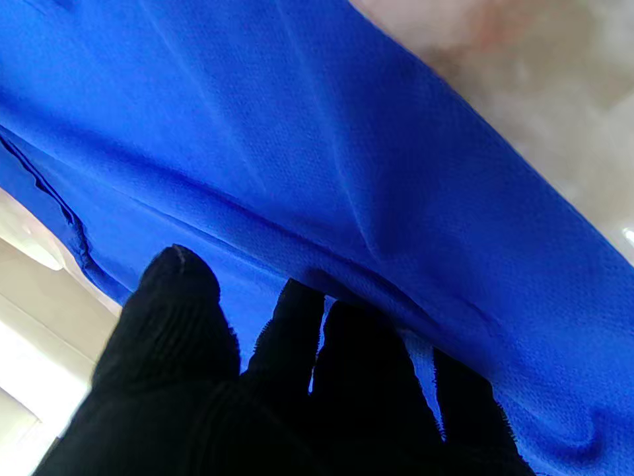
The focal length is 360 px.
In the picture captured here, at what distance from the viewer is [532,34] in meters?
0.084

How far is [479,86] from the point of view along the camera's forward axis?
0.095 m

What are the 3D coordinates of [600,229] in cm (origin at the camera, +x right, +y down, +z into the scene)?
(7.2, -0.2, 9.1)

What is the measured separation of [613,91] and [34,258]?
0.706 metres

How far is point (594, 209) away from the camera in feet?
0.299

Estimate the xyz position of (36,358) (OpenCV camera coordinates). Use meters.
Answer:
(-0.369, 0.159, 0.466)

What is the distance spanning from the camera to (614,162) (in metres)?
0.088

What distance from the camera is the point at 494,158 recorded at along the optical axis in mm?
94

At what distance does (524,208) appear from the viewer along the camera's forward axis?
9.6 centimetres

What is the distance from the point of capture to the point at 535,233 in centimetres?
9.8

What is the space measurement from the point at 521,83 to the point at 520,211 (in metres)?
0.032

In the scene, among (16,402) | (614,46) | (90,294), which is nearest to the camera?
(614,46)

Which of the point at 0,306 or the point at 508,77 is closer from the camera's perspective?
the point at 508,77

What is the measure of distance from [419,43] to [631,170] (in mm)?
61

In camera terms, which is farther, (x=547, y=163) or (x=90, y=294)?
(x=90, y=294)

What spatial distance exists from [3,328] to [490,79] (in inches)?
24.74

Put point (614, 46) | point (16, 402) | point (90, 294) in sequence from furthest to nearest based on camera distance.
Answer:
point (90, 294), point (16, 402), point (614, 46)

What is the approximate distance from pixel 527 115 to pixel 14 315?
63.9cm

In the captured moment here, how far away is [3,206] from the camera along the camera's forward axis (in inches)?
20.50

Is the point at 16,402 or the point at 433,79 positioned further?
the point at 16,402

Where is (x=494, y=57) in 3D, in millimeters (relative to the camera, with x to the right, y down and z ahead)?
(44, -45, 90)

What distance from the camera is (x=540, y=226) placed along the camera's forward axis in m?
0.096
